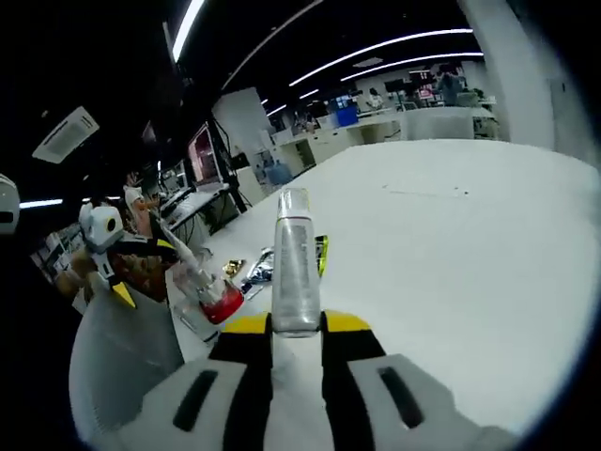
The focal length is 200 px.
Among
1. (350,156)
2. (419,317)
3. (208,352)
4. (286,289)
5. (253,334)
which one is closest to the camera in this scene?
(253,334)

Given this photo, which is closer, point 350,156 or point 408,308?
point 408,308

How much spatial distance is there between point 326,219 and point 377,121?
2.292 meters

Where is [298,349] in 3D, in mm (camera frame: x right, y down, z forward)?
(0, 154, 208)

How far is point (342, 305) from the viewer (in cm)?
24.4

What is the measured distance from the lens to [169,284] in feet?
1.571

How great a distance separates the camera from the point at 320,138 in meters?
2.778

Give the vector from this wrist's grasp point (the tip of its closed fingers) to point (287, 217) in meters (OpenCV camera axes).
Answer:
(-0.019, -0.061, 0.021)

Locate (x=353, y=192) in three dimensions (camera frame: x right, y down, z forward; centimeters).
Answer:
(15.5, -9.2, 53.8)

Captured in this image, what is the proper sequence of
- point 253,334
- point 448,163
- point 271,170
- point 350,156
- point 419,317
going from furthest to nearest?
point 271,170 → point 350,156 → point 448,163 → point 419,317 → point 253,334

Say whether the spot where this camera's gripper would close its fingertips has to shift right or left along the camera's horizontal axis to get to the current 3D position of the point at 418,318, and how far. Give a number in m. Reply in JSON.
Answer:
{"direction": "right", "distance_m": 0.127}

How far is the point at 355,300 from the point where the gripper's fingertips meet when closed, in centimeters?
14.0

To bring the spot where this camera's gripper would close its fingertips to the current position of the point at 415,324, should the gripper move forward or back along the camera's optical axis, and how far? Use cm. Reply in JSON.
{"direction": "forward", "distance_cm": 4.7}

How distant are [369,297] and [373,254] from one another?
0.087 m

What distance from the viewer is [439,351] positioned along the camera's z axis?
132 millimetres

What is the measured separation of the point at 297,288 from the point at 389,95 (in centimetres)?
583.6

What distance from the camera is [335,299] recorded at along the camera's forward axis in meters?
0.258

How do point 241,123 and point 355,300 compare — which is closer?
point 355,300

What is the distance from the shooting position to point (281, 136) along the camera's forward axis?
3.597 meters

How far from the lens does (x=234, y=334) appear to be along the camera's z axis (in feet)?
0.263

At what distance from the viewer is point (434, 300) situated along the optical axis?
18.7cm

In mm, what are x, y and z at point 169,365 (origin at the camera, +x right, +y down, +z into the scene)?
(-225, 245, 223)

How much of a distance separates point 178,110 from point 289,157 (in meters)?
3.402

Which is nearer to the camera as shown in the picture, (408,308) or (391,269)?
(408,308)

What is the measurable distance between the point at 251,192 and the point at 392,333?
86.73 inches

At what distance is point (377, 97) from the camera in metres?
4.258

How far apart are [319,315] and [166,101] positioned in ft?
2.486
